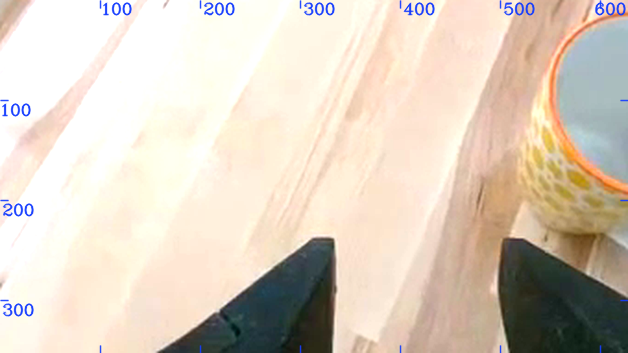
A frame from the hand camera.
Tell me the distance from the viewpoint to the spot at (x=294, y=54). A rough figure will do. Approx. 38 centimetres
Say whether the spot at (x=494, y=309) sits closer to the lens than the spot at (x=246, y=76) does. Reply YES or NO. YES
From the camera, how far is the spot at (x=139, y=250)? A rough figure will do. Approx. 35 centimetres
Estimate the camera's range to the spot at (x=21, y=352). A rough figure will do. Approx. 34 centimetres
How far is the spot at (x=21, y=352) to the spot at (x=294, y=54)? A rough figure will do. Approx. 23 centimetres
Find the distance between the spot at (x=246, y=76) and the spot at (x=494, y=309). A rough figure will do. Approx. 20 centimetres
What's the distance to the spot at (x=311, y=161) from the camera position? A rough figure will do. Approx. 35 centimetres
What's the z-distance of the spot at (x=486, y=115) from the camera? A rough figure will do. Approx. 35 centimetres
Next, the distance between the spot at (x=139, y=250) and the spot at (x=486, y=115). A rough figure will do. Approx. 21 centimetres
